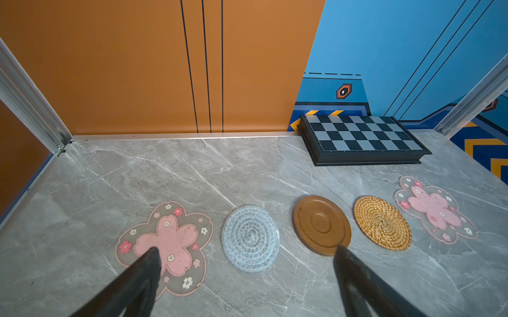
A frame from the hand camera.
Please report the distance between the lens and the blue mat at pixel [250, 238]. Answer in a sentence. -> The estimated depth of the blue mat at pixel [250, 238] from the camera is 314 millimetres.
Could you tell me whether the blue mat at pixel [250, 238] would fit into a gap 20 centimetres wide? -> yes
